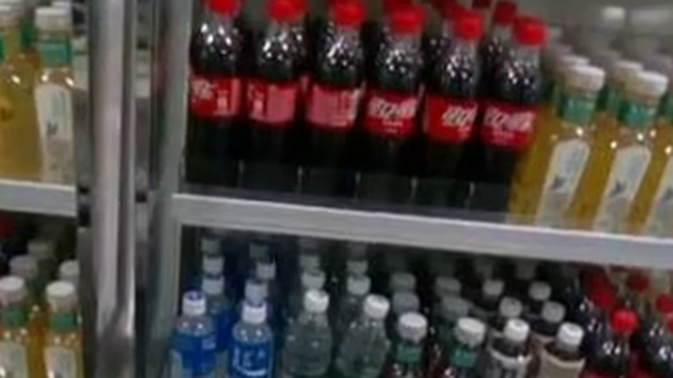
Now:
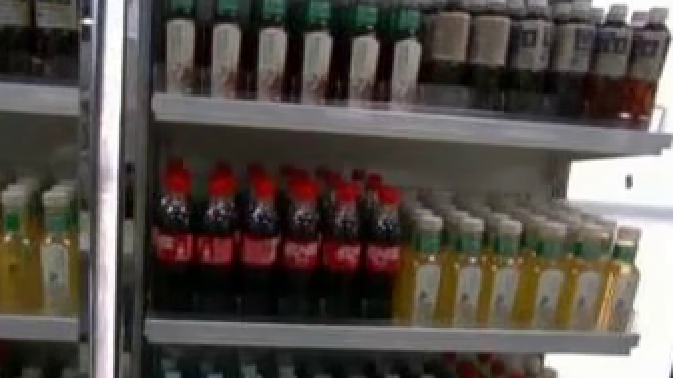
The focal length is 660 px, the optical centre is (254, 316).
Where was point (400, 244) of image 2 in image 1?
[536, 106]
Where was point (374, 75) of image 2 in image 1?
out of view
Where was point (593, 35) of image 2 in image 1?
out of view
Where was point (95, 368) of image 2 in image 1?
[99, 261]
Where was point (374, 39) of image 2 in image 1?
out of view
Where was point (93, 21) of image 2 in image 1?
out of view
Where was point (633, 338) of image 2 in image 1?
out of view
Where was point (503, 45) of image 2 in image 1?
out of view
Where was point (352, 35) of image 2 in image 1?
out of view
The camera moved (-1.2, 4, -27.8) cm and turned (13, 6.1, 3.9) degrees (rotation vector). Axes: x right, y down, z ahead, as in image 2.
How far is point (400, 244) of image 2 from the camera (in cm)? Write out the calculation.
Match in image 1: (536, 106)
Lens distortion: small
With the camera's turn undone = (536, 106) rotated by (-13, -6.1, -3.9) degrees = (437, 252)
Disparity in x = 437 - 400 = 37 px
Pixels from centre = 437 - 254 = 183 px
Depth = (focal length * move right - pixels from centre * move ahead) / disparity = (660 * (-1.2) - 183 * (-27.8)) / 37 = (-792 - (-5087.4)) / 37 = 4295.4 / 37 = 116.1 cm
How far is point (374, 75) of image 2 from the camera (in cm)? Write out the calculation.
Match in image 1: out of view, so can't triangulate
Depth: about 107.8 cm
